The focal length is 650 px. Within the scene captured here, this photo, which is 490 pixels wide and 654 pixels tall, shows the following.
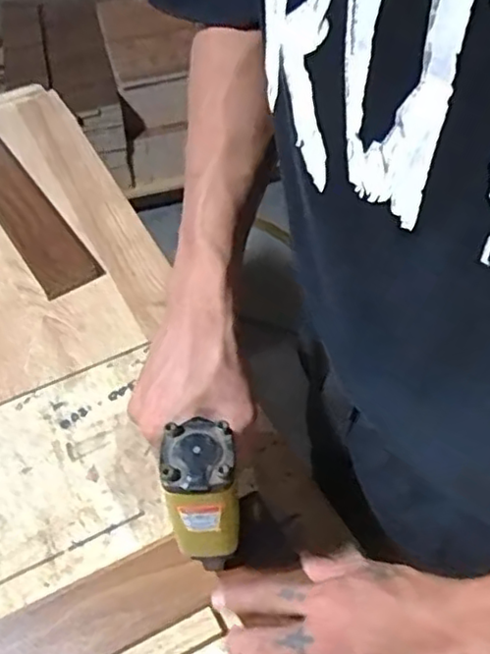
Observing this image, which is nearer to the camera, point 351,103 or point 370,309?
point 351,103

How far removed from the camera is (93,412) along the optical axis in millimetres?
589

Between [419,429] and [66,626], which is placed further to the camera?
[66,626]

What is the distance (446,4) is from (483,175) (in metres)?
0.07

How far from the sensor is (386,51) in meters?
0.24

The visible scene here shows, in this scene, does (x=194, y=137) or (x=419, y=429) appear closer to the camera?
(x=419, y=429)

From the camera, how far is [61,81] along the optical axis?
193.5 centimetres

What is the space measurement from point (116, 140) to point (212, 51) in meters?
1.55

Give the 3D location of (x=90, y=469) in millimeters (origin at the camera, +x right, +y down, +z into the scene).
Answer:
(-134, 124, 549)

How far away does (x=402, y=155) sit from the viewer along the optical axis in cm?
26.7

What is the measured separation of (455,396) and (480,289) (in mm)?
62

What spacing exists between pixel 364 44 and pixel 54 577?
1.409 feet

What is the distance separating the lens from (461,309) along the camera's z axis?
0.977 feet

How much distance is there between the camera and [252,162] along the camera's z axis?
0.42 metres

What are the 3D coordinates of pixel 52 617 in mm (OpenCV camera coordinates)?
(-139, 209, 451)

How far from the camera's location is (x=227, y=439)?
0.38 m

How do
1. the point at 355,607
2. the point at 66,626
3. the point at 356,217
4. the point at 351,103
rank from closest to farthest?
the point at 351,103, the point at 356,217, the point at 355,607, the point at 66,626

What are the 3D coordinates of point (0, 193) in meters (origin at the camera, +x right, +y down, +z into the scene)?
(-0.307, -0.166, 0.793)

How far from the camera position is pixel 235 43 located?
0.41 m

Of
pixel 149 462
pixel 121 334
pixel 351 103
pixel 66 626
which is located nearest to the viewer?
pixel 351 103

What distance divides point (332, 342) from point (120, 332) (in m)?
0.33

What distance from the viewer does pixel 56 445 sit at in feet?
1.85

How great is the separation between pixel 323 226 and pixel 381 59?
100 millimetres
